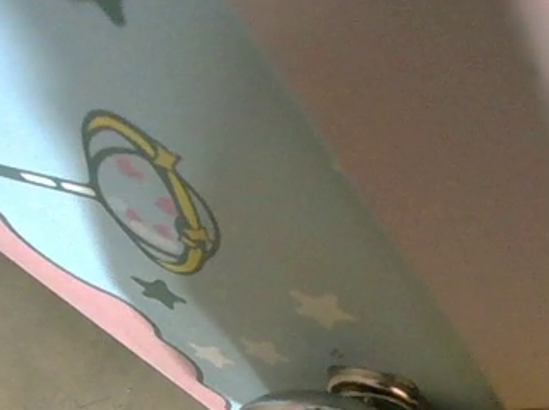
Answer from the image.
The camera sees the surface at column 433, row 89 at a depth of 42 millimetres.
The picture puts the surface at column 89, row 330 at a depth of 114 millimetres.
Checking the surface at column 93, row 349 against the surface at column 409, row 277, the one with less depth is the surface at column 409, row 277.
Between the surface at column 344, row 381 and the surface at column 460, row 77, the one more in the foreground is the surface at column 460, row 77.
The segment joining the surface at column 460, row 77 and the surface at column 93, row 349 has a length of 91 millimetres.
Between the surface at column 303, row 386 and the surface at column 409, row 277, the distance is 31 millimetres.
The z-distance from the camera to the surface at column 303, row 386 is 82 millimetres.
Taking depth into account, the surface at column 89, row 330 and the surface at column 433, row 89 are 88 millimetres apart.
